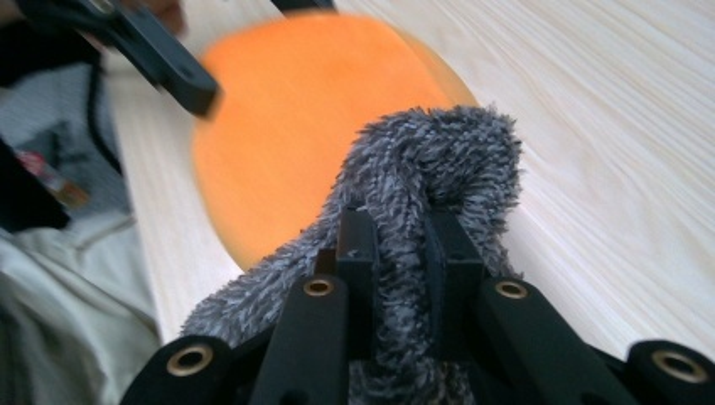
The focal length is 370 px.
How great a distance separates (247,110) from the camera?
0.462ft

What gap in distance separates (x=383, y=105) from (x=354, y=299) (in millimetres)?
78

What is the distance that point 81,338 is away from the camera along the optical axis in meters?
0.275

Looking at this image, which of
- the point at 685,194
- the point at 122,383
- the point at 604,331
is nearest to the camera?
the point at 604,331

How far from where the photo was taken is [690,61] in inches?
9.25

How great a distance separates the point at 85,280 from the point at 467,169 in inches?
13.20

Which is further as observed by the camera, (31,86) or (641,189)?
(31,86)

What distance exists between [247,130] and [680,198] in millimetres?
218

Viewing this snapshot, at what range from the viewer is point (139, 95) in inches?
11.06

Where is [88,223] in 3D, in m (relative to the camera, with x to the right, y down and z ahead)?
(-0.266, 0.021, 0.361)

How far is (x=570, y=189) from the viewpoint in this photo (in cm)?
20.0

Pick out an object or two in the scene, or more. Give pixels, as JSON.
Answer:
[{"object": "orange ball", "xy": [295, 110]}]

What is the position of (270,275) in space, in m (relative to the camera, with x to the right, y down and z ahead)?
(-0.022, 0.019, 0.093)

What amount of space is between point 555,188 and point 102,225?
0.387m

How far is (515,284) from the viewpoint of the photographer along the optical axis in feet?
0.231

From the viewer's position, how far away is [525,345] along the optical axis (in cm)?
5.5

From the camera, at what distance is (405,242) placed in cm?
8.9

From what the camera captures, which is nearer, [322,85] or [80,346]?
[322,85]
